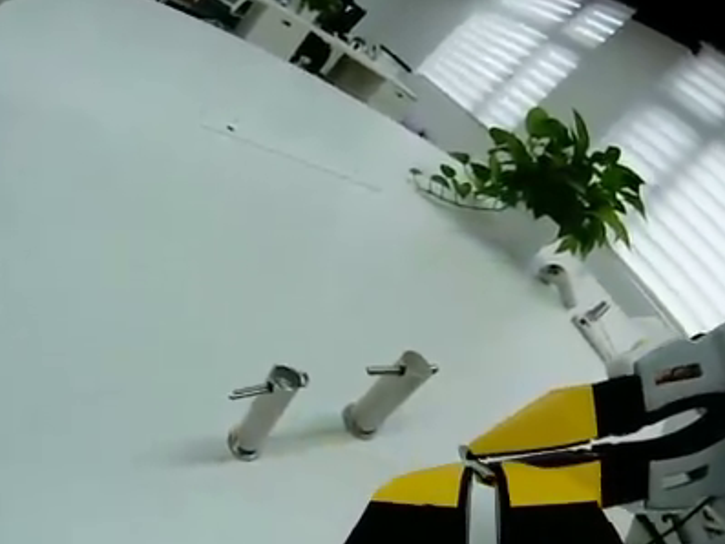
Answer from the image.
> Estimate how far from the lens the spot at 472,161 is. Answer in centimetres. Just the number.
80.7
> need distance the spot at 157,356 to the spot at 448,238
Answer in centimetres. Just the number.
53.1
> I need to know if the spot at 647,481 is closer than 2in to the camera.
nope
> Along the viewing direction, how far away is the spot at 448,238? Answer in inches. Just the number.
25.2
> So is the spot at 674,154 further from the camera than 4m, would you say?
nope
